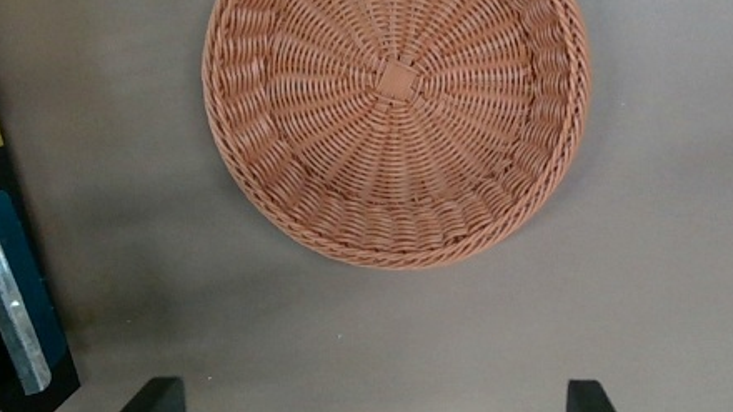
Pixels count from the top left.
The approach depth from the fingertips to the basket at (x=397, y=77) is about 381 millimeters.
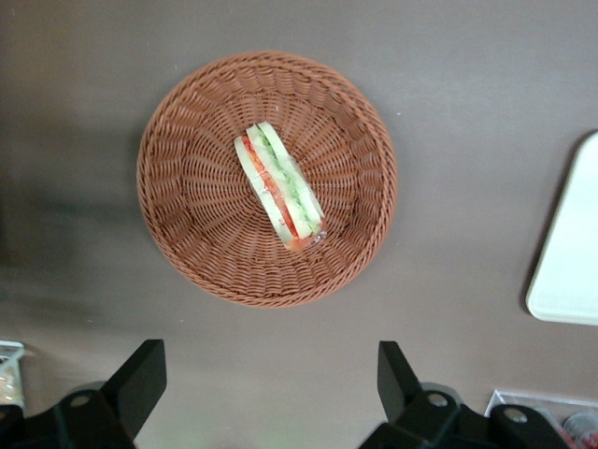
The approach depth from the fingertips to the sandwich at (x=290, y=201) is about 207 millimeters.
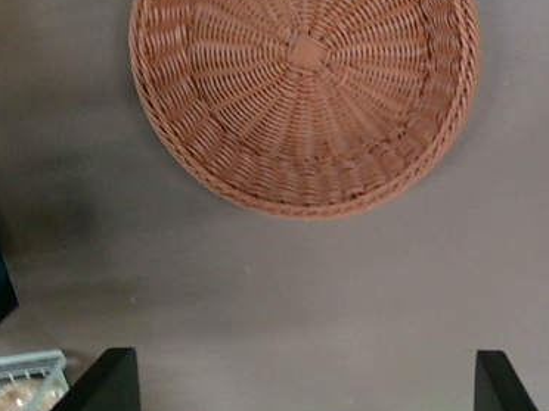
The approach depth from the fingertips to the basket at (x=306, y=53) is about 375 millimeters.
